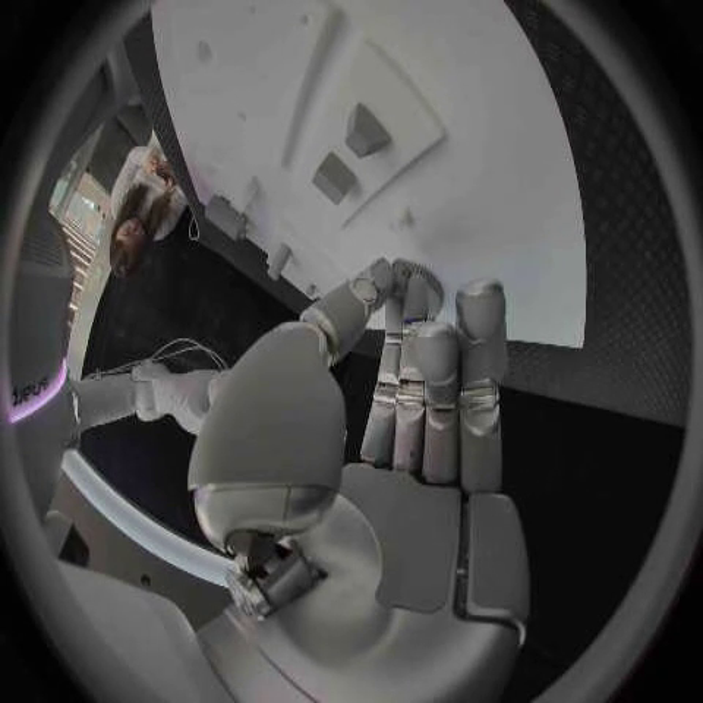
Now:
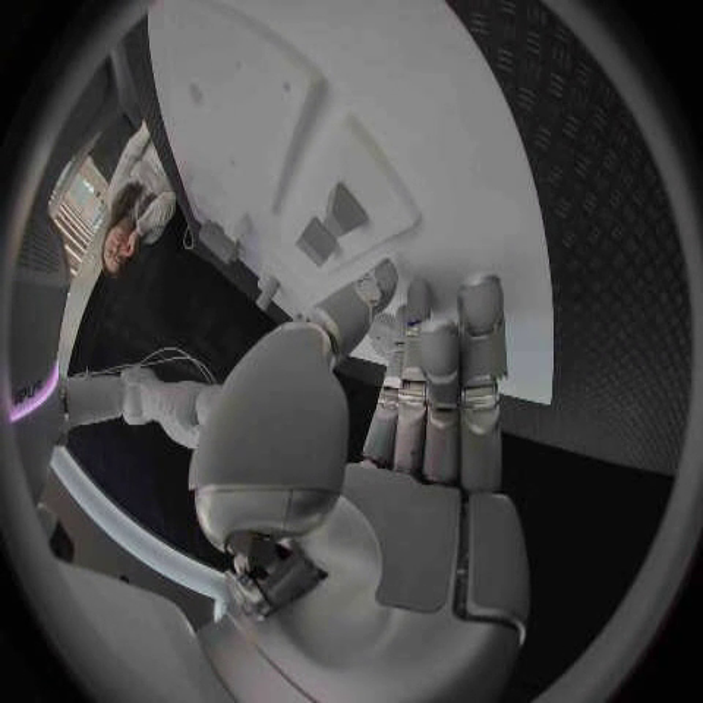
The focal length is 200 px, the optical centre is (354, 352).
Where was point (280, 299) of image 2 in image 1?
[290, 270]
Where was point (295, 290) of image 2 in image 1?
[307, 256]
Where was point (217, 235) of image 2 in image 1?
[223, 208]
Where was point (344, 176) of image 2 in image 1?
[363, 98]
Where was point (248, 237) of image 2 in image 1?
[255, 206]
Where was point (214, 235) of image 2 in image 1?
[220, 209]
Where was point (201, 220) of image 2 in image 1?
[206, 199]
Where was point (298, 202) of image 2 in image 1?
[310, 143]
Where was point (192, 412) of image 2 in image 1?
[205, 399]
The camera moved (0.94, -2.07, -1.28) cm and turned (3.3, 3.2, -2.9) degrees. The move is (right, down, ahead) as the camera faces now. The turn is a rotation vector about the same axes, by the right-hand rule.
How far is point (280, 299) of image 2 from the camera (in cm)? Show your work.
Same point in image 1: (290, 270)
Lens distortion: too large to triangulate
Depth by eye ~ 29.2 cm
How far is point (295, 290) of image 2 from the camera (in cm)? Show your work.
Same point in image 1: (307, 256)
Lens distortion: too large to triangulate
Depth by eye ~ 23.1 cm
